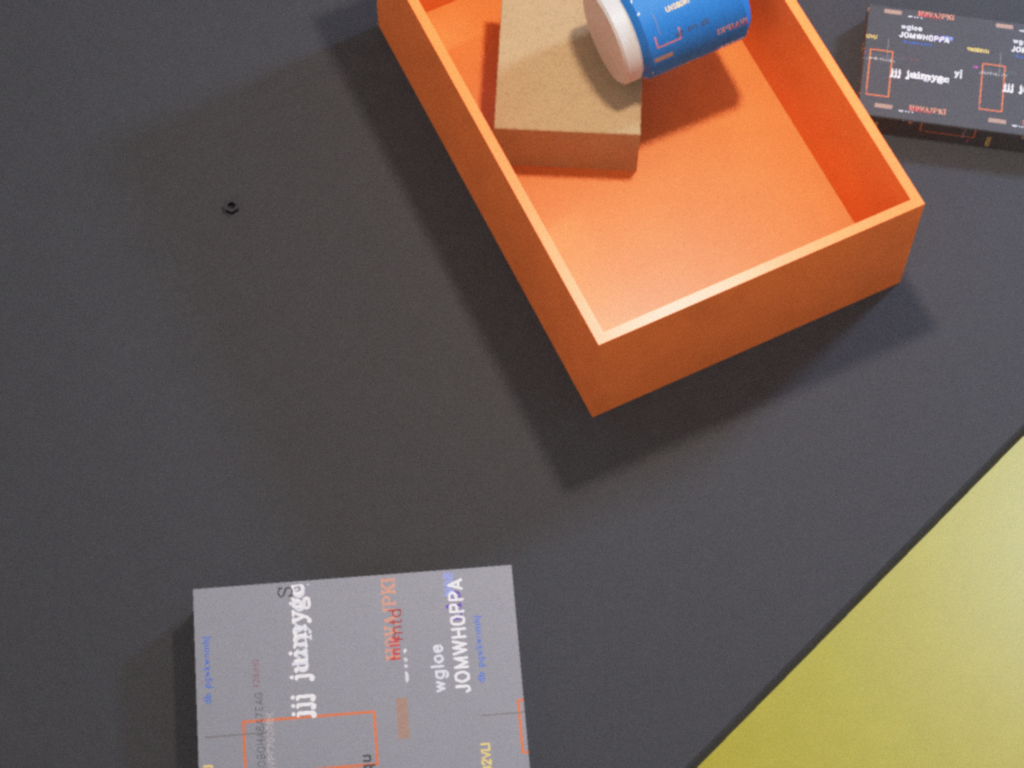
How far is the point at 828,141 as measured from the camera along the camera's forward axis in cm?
188.9

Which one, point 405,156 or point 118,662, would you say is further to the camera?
point 405,156

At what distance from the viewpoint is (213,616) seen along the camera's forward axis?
68.46 inches

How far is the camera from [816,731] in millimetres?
2707

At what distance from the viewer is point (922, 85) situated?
1939 mm

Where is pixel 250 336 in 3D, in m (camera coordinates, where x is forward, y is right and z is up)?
(1.866, -0.195, 0.035)

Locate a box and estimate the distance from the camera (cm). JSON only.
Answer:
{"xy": [561, 92], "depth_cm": 189.3}

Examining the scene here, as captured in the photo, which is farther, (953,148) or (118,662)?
(953,148)

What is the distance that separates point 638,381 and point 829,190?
23.3 centimetres

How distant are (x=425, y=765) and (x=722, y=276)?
447mm

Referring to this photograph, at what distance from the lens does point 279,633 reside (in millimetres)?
1734

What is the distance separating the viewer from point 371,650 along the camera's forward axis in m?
1.729

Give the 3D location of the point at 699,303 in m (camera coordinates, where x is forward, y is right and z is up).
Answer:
(1.750, 0.131, 0.056)

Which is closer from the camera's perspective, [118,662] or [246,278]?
[118,662]

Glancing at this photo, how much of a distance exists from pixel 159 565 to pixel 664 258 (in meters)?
0.444

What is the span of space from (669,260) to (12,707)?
23.06 inches

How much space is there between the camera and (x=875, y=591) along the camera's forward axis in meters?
2.777

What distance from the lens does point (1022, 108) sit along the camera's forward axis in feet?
6.333
